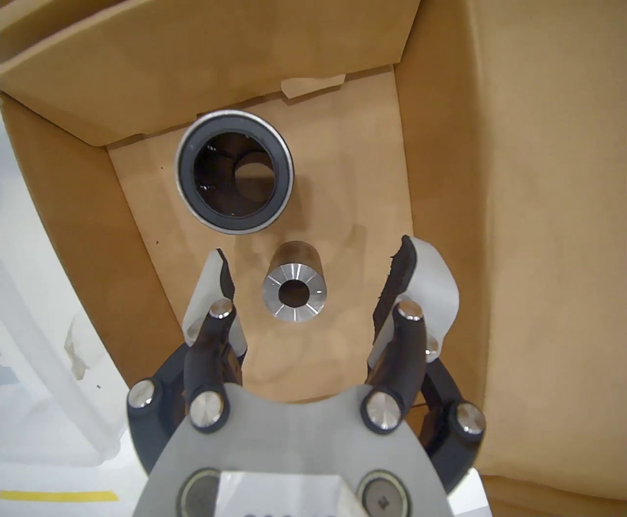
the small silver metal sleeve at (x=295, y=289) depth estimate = 14 centimetres
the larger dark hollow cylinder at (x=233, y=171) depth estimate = 16 centimetres
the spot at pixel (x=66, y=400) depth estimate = 10 centimetres
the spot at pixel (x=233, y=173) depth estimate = 16 centimetres
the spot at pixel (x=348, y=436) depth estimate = 5 centimetres
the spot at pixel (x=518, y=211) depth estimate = 9 centimetres
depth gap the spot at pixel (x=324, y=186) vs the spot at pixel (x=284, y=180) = 7 centimetres
